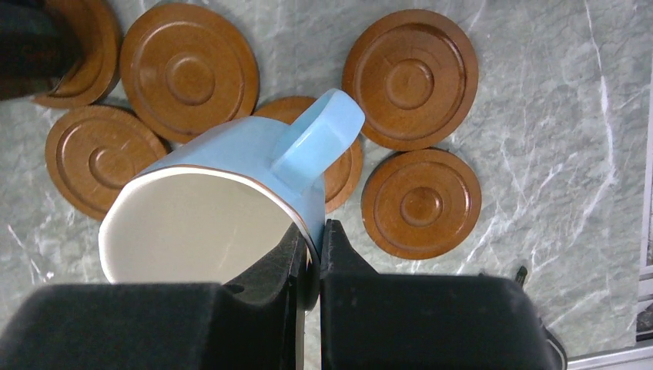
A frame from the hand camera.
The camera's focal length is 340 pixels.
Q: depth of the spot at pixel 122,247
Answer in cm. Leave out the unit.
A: 12.8
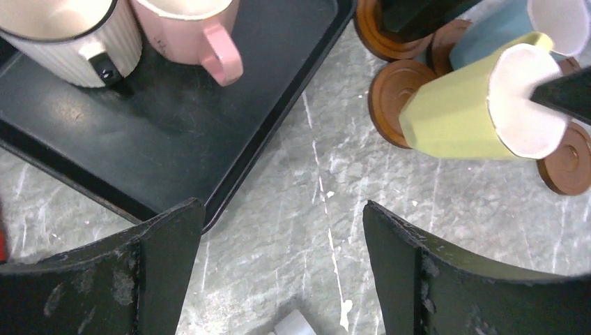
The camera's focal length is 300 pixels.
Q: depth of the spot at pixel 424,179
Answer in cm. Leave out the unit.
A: 37.4
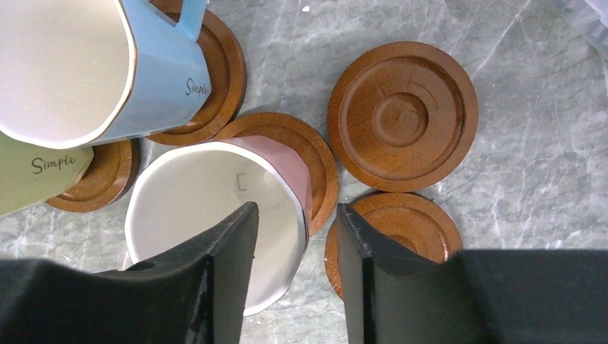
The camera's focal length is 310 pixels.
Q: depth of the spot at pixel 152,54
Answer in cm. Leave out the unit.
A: 13.9
